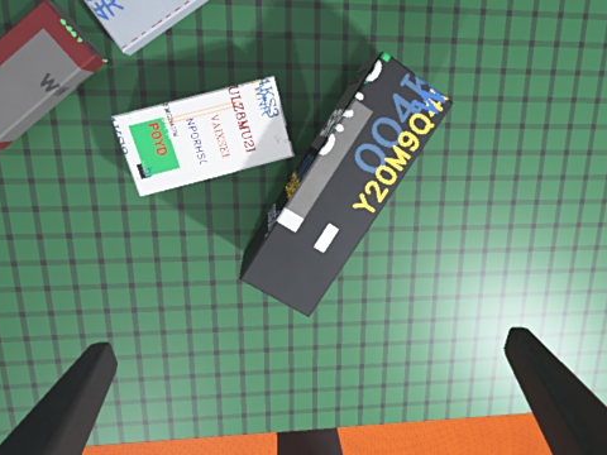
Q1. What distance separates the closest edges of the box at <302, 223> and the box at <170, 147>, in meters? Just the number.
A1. 0.005

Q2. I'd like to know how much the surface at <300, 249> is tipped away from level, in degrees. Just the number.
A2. 0

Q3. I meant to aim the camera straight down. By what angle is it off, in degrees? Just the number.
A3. 15

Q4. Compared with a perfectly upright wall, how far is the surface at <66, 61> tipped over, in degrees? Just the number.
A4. 90

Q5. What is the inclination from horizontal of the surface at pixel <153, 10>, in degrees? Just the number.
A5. 0

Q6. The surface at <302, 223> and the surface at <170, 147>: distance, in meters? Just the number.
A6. 0.060

